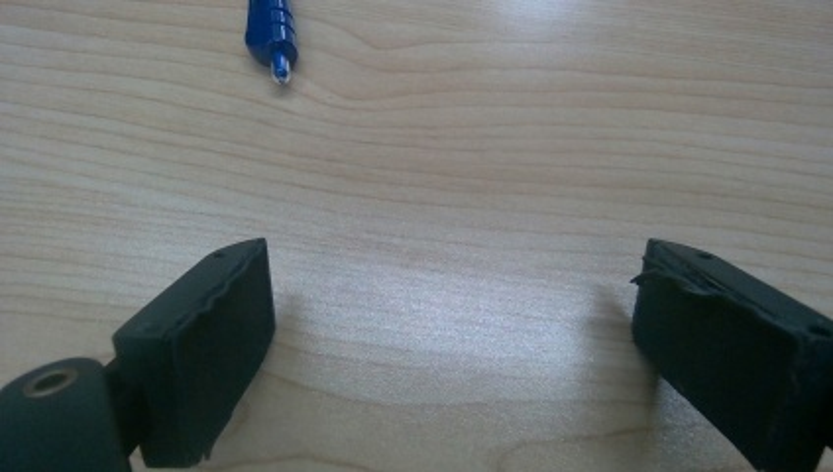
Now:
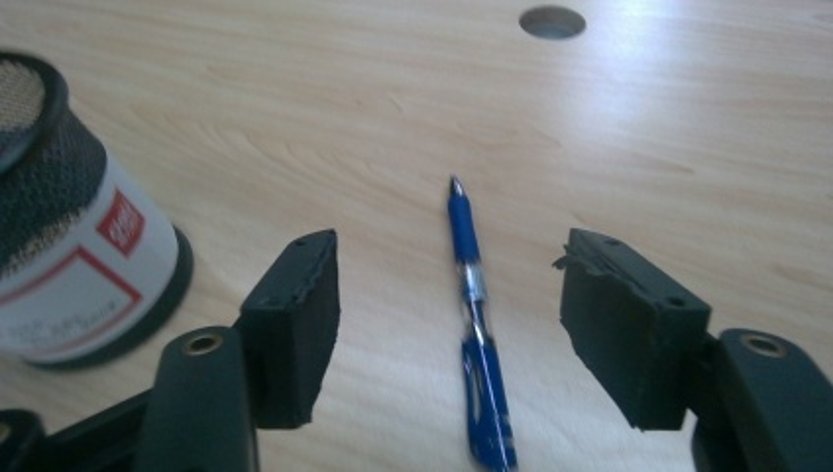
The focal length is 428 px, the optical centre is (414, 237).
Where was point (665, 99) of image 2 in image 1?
out of view
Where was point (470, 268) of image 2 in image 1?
out of view
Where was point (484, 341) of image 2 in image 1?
out of view
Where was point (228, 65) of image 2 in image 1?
out of view
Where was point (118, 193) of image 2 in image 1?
out of view
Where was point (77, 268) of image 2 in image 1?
out of view
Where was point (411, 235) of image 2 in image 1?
out of view
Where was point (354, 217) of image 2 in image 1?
out of view
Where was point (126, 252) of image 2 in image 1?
out of view
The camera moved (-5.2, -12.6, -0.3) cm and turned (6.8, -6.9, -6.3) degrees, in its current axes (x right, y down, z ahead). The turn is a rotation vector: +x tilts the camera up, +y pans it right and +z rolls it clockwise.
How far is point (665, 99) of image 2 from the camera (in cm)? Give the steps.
In image 1: out of view, so can't triangulate
Depth by eye: about 26.6 cm
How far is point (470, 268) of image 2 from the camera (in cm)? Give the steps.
In image 1: out of view, so can't triangulate
Depth by eye: about 19.4 cm
